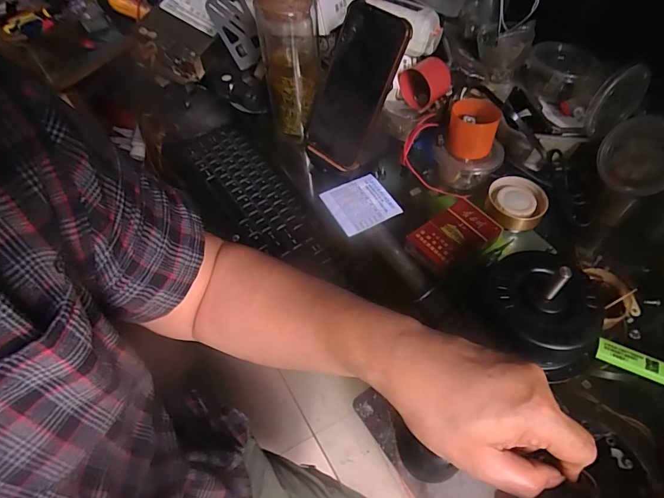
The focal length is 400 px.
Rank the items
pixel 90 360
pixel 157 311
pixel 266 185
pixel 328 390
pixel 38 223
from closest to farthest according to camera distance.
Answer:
pixel 38 223
pixel 90 360
pixel 157 311
pixel 266 185
pixel 328 390

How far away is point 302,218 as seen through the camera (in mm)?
584

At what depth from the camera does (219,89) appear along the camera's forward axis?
0.58 m

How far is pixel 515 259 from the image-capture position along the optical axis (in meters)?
0.33

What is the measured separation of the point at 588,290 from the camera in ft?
0.97

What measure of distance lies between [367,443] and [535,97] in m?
0.92

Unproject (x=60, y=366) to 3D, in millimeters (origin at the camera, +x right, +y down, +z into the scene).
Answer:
(-154, 67, 244)

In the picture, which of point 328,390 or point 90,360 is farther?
point 328,390

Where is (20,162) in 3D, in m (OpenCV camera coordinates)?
(-0.165, -0.046, 0.230)

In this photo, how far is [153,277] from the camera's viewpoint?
0.33 metres

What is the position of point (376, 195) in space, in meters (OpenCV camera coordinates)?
(0.053, -0.063, 0.468)

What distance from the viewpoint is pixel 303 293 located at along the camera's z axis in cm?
33.9

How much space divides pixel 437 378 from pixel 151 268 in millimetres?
227

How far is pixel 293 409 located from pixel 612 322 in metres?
0.96

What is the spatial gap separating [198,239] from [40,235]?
0.13 m

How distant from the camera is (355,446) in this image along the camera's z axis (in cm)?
104.3

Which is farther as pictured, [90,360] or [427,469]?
[427,469]

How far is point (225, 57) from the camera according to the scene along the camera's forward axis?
0.67 meters

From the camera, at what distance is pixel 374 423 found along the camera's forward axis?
1.429 ft

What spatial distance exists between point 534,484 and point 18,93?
0.38 m

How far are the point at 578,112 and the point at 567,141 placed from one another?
3.7cm

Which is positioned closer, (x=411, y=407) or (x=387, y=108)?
(x=411, y=407)

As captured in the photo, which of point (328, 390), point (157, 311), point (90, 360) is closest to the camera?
point (90, 360)
